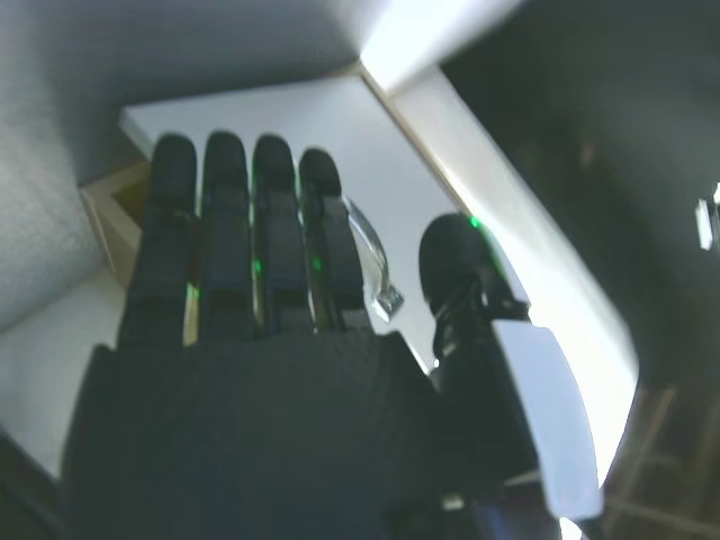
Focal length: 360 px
In this picture, how far from the camera is the spot at (174, 53)? I need it in centimeters. Answer in JSON.
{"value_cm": 19.3}
In this picture, how far from the camera is the spot at (12, 224)? I need it in centimeters. Answer in JSON.
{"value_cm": 22.0}
In this picture, how far from the camera is the spot at (57, 108)? I need it in centimeters. Answer in JSON.
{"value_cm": 16.8}
In this picture, how far from the camera is the spot at (89, 178)? I need it in centimeters. Answer in JSON.
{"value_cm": 24.0}
In this picture, how far from the camera is the spot at (127, 86)? I need it in centimeters. Answer in JSON.
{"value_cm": 19.0}
In this picture, how far from the camera is the spot at (8, 185)? I need it in centimeters. Answer in JSON.
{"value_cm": 18.8}
For this image, determine the depth of the spot at (127, 200). I need it in centimeters. Answer in JSON.
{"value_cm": 26.3}
In three-dimensional space, how far apart are the spot at (89, 178) and the spot at (12, 224)? I need it in centimeters. Answer in JSON.
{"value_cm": 5.5}
